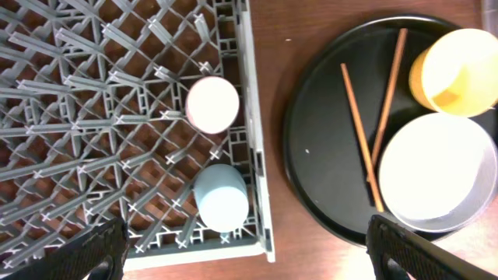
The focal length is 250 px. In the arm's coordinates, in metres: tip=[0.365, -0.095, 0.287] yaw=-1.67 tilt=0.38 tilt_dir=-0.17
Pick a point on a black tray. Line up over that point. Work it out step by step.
Black tray: pixel (322, 155)
Going straight down, the gripper lands at: (243, 149)
Gap right in the image ~ 0.125 m
Gap up in the image ~ -0.012 m
Image right, in the arm's axes = (cos(yaw), sin(yaw)) = (cos(-1.67), sin(-1.67)) = (-0.099, -0.995)
Image up, in the arm's axes = (-sin(yaw), cos(yaw)) = (0.995, -0.099)
Move = gap right * image right + gap up * image up = 0.125 * (-0.099, -0.995) + (-0.012) * (0.995, -0.099) = (-0.024, -0.123) m
New position = tip + move = (0.365, -0.095) + (-0.024, -0.123) = (0.341, -0.218) m
Length of the move = sqrt((-0.024)**2 + (-0.123)**2) = 0.125 m
Lined up before the move (within 0.02 m)? 0.125 >= 0.02, so no
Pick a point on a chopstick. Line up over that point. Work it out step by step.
Chopstick: pixel (360, 132)
Going straight down, the gripper lands at: (243, 149)
Gap right in the image ~ 0.181 m
Gap up in the image ~ 0.026 m
Image right, in the arm's axes = (cos(yaw), sin(yaw)) = (cos(-1.67), sin(-1.67)) = (-0.099, -0.995)
Image up, in the arm's axes = (-sin(yaw), cos(yaw)) = (0.995, -0.099)
Move = gap right * image right + gap up * image up = 0.181 * (-0.099, -0.995) + 0.026 * (0.995, -0.099) = (0.008, -0.183) m
New position = tip + move = (0.365, -0.095) + (0.008, -0.183) = (0.373, -0.278) m
Length of the move = sqrt(0.008**2 + (-0.183)**2) = 0.183 m
Lined up before the move (within 0.02 m)? 0.183 >= 0.02, so no
